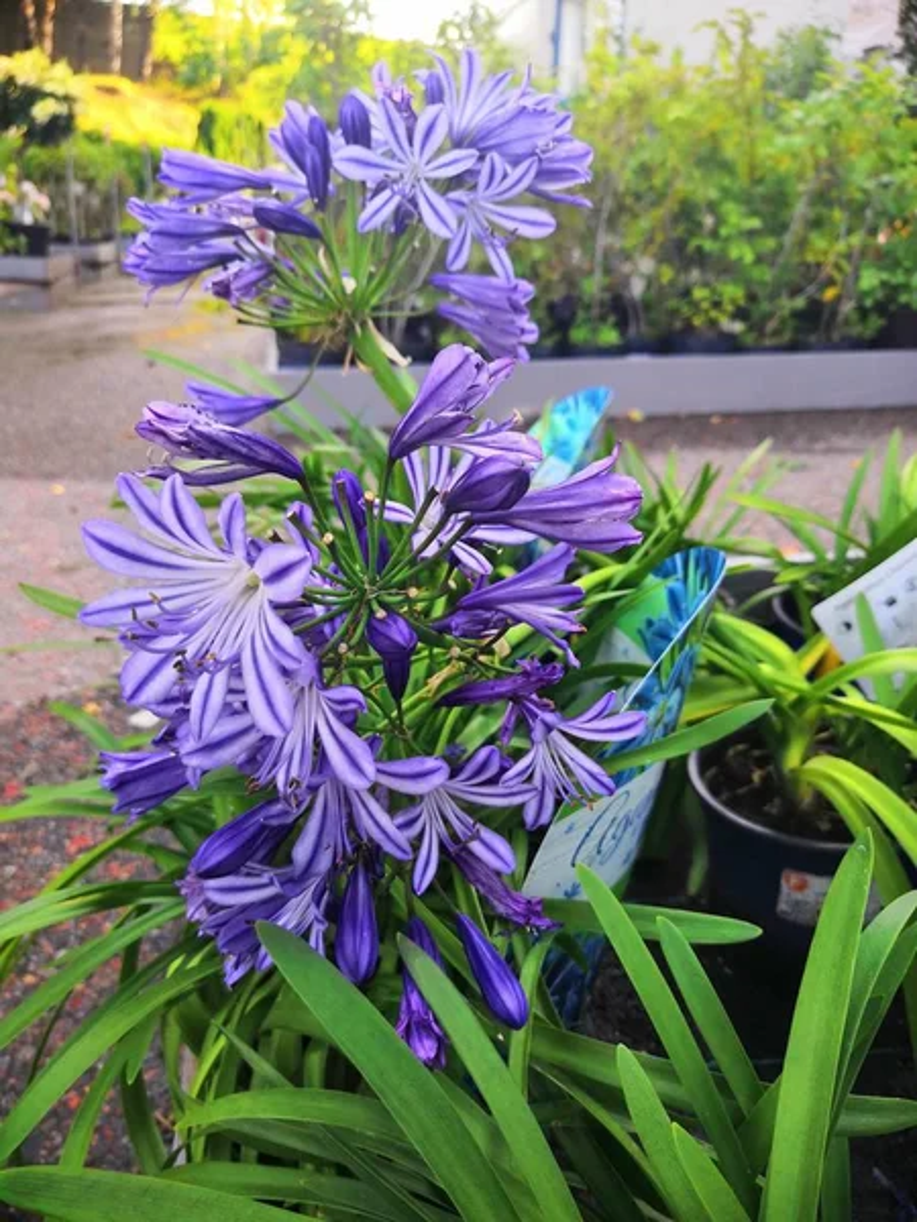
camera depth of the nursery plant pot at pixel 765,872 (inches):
23.5
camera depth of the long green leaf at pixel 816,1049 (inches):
15.6
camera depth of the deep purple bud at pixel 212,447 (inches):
15.7
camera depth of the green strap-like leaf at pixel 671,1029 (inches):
16.9
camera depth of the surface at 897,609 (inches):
24.1
